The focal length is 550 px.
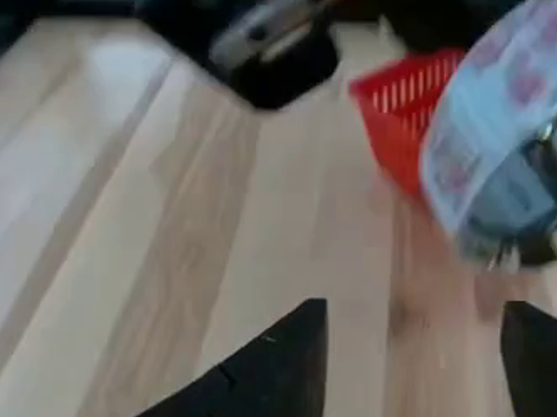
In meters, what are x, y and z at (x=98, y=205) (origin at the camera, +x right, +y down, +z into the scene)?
(-0.105, -0.001, 0.347)

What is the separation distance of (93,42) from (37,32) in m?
0.057

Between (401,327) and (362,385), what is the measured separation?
0.036 m

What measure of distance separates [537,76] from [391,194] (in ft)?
0.772

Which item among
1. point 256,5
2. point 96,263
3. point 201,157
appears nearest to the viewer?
point 256,5

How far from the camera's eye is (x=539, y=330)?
3.22 inches

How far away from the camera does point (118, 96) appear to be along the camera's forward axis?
1.406 ft

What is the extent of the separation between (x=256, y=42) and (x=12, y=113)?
12.85 inches

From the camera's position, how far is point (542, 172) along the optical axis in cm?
8.6

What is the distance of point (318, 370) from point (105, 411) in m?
0.189

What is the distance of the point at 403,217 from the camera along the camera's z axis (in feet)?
1.007

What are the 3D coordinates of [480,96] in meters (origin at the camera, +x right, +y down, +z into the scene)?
(0.037, -0.021, 0.096)

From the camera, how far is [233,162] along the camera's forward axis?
0.360 m

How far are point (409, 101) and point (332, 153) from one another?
2.37 inches

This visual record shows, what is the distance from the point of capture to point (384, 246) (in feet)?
0.965

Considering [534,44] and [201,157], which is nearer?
[534,44]

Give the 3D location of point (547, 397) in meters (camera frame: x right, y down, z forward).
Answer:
(0.041, 0.029, 0.076)

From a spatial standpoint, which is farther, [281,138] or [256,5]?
[281,138]

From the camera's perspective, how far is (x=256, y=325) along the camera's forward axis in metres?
0.271

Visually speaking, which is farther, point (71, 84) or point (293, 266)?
point (71, 84)

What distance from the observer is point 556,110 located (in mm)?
83

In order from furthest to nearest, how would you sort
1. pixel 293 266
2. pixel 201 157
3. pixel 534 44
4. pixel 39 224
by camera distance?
pixel 201 157
pixel 39 224
pixel 293 266
pixel 534 44

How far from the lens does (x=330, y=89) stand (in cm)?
40.4
